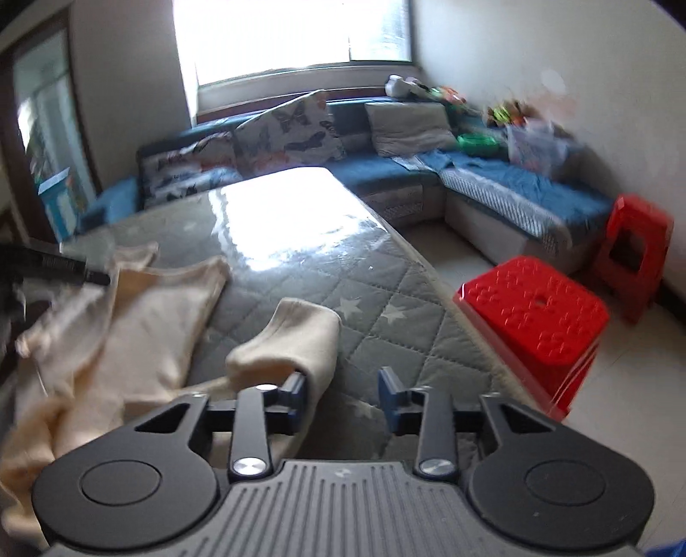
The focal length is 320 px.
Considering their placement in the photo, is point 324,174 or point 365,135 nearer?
point 324,174

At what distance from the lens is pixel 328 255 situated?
324 millimetres

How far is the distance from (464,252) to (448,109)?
1.274 m

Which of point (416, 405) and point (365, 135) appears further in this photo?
point (365, 135)

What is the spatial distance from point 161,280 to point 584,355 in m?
0.655

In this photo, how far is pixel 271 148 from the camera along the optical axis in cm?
175.9

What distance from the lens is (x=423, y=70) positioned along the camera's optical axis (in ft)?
7.859

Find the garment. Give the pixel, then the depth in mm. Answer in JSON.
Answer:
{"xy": [150, 326], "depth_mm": 252}

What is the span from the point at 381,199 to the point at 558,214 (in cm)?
87.8

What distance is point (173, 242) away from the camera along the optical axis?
15.70 inches

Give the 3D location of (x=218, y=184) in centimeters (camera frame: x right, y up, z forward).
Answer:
(-69.3, 62.7, 157.1)

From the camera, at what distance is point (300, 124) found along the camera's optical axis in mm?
1748

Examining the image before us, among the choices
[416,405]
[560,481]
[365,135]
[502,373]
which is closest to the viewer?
[560,481]

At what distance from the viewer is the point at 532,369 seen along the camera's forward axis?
0.461 meters

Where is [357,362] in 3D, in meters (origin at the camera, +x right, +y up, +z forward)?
(0.009, -0.043, 0.211)

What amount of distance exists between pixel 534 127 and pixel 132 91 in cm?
250.0

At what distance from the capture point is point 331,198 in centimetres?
45.4

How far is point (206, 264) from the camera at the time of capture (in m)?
0.317
